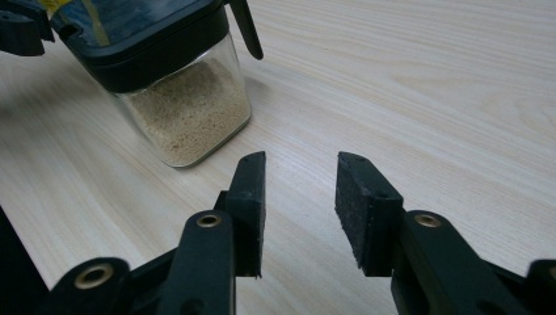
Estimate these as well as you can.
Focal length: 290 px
Operator: Give the pixel coordinates of a jar. Not visible? Then just say "NOT_FOUND".
Robot: 177,92
Operator: For this image, determine the depth of pixel 471,205. I need it in inches.
Robot: ~5.8 inches
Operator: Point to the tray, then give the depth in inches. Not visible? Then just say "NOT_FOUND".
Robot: NOT_FOUND
